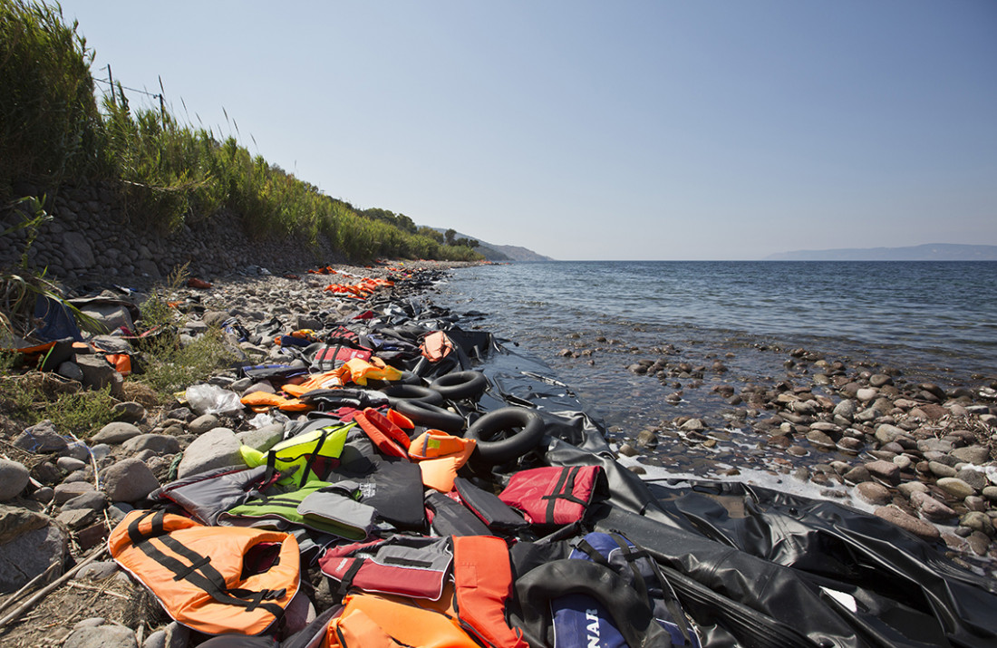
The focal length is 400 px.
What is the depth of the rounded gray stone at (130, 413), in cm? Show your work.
Edges: (111, 412), (145, 412)
Actual size ≈ 25.7 cm
Size in the image = 145 - 111 = 34 px
Depth = focal length * actual size / size in the image = 400 * 25.7 / 34 = 302.4 cm
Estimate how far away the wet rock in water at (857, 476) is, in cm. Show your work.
Edges: (843, 477), (869, 472)
Actual size ≈ 22.3 cm
Size in the image = sqrt((869 - 843)^2 + (477 - 472)^2) = 26 px
Depth = focal length * actual size / size in the image = 400 * 22.3 / 26 = 343.1 cm
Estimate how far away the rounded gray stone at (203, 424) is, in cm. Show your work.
Edges: (189, 431), (217, 417)
Actual size ≈ 23.9 cm
Size in the image = sqrt((217 - 189)^2 + (431 - 417)^2) = 31 px
Depth = focal length * actual size / size in the image = 400 * 23.9 / 31 = 308.4 cm
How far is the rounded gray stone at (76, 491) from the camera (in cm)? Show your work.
Edges: (53, 502), (93, 484)
Actual size ≈ 21.8 cm
Size in the image = sqrt((93 - 53)^2 + (502 - 484)^2) = 44 px
Depth = focal length * actual size / size in the image = 400 * 21.8 / 44 = 198.2 cm
